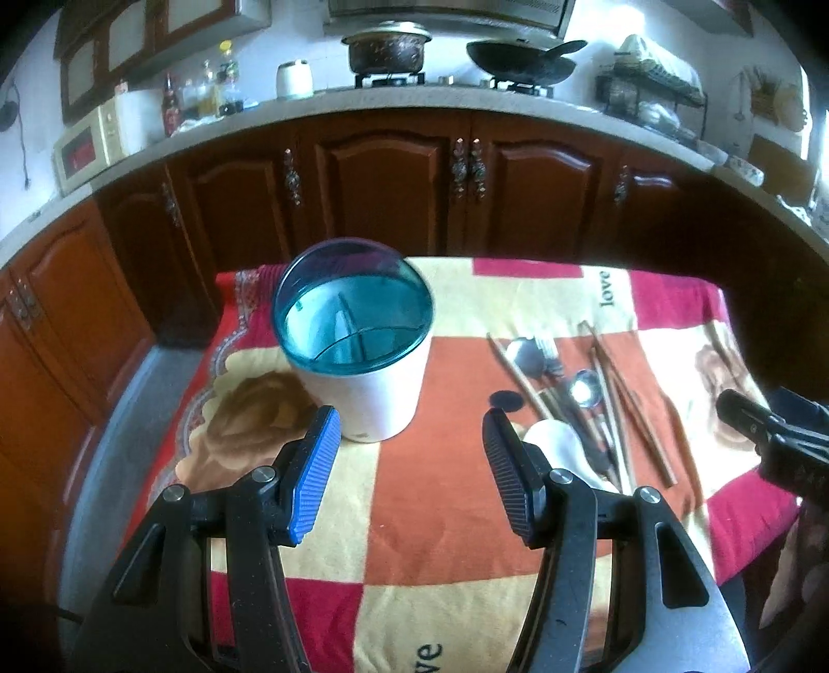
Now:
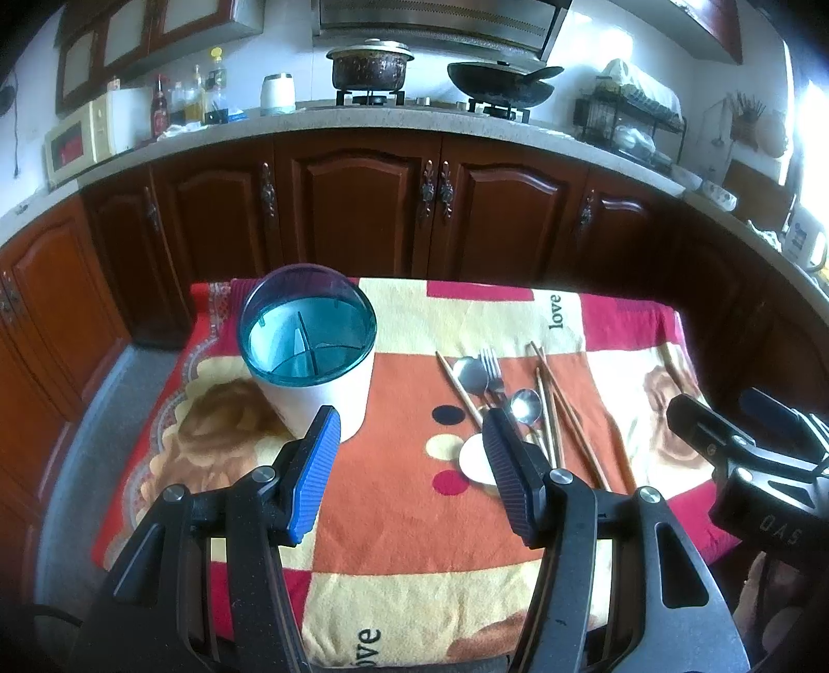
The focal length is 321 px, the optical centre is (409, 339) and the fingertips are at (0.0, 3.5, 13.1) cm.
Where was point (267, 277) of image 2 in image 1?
[302, 255]
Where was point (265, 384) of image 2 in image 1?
[307, 374]
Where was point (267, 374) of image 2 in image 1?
[309, 362]
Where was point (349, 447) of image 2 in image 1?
[401, 439]
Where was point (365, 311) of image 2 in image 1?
[418, 289]
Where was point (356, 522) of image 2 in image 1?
[412, 524]
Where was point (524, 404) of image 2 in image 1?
[585, 386]
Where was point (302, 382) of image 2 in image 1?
[351, 369]
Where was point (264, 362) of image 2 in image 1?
[303, 350]
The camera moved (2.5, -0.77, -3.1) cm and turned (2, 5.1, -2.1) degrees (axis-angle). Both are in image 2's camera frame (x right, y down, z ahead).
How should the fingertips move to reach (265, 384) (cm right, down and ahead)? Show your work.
Same point in image 1: (307, 374)
Lens distortion: small
With the camera's turn undone = (307, 374) rotated by (-2, -5.1, 2.1) degrees = (273, 382)
Shift in x = 273 - 265 = 8 px, too small to triangulate
Depth ≈ 22.6 cm
Right of the camera ≈ -11.1 cm
Down from the camera ≈ 3.4 cm
Offset = (right, down, depth) - fingertips = (-11.1, 3.4, 22.6) - (0.0, 3.5, 13.1) = (-11.1, -0.1, 9.5) cm
If I closed now, would that point be between the fingertips? no
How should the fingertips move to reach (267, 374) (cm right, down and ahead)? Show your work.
Same point in image 1: (309, 362)
Lens distortion: small
With the camera's turn undone = (309, 362) rotated by (-2, -5.1, 2.1) degrees = (275, 370)
Shift in x = 275 - 267 = 8 px, too small to triangulate
Depth ≈ 22.2 cm
Right of the camera ≈ -10.6 cm
Down from the camera ≈ 2.6 cm
Offset = (right, down, depth) - fingertips = (-10.6, 2.6, 22.2) - (0.0, 3.5, 13.1) = (-10.6, -0.9, 9.1) cm
If I closed now, would that point be between the fingertips? no
